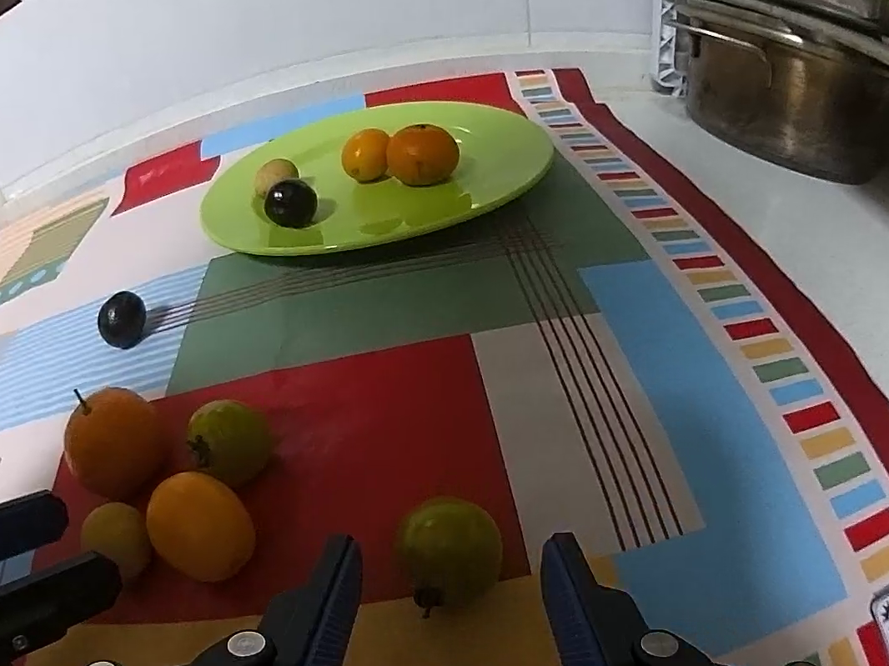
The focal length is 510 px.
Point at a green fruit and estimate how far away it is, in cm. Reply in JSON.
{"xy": [449, 553], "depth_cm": 12.1}
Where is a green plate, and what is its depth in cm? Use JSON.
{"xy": [494, 186], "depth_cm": 25.3}
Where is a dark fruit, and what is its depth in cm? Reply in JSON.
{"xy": [121, 319], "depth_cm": 21.2}
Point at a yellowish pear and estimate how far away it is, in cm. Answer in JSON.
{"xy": [117, 538], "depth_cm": 13.1}
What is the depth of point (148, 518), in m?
0.13
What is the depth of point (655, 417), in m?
0.17
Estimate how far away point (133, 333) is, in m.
0.22
